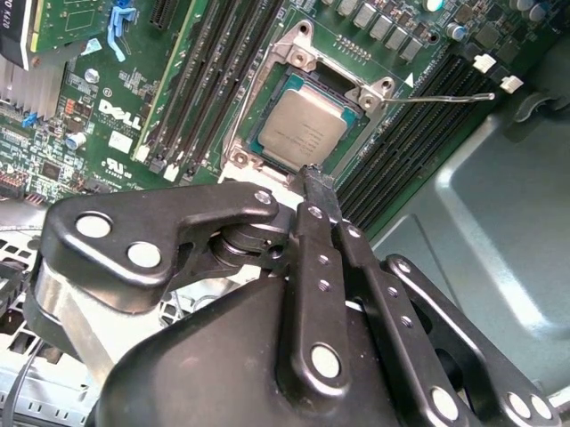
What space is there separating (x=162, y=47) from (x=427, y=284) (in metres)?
0.18

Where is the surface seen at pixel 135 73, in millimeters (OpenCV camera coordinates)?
(-85, -79, 201)

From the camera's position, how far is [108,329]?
65 mm

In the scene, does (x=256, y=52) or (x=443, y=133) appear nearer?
(x=256, y=52)

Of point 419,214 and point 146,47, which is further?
point 419,214

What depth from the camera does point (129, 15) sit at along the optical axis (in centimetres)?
18.1

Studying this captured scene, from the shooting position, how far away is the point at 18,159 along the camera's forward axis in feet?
0.77

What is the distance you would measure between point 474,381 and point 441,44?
0.17 metres

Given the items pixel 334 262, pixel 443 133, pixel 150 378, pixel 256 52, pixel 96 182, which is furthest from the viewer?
pixel 96 182

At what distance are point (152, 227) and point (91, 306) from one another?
0.02 m

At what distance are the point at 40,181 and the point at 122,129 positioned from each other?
0.08 metres

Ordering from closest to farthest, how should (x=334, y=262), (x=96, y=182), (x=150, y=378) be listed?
(x=150, y=378), (x=334, y=262), (x=96, y=182)

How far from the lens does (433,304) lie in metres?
0.11

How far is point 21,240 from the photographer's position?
288 mm

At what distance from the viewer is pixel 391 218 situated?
25.3cm

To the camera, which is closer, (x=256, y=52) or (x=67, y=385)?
(x=256, y=52)

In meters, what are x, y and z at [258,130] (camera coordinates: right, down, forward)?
(-0.016, -0.049, 0.214)

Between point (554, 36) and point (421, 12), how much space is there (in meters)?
0.07

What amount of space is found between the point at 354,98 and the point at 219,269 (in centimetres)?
13.8

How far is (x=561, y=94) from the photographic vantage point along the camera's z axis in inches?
6.80

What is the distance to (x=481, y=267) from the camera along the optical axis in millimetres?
169

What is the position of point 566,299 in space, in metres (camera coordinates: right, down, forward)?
(0.108, 0.034, 0.133)

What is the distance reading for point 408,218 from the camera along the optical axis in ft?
0.79
